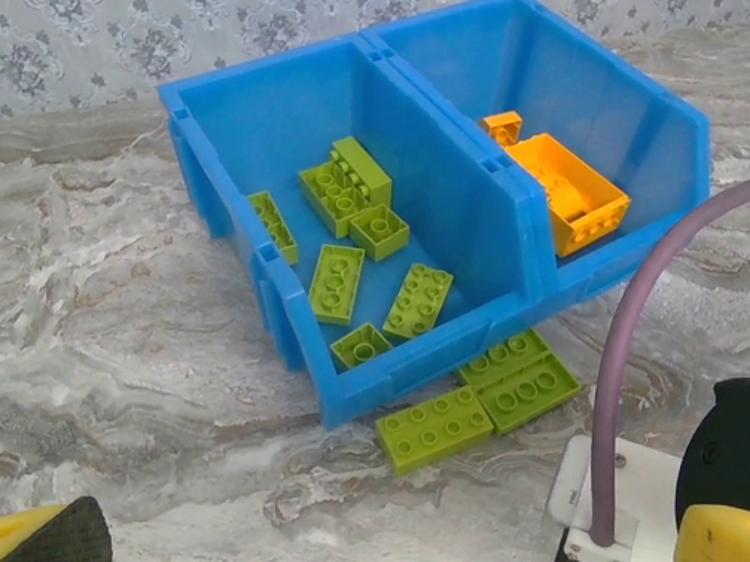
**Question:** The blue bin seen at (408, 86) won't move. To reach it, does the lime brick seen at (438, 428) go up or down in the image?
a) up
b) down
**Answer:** a) up

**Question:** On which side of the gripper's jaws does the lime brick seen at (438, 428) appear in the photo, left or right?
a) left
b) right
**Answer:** b) right

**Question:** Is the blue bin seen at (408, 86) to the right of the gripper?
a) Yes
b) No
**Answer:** a) Yes

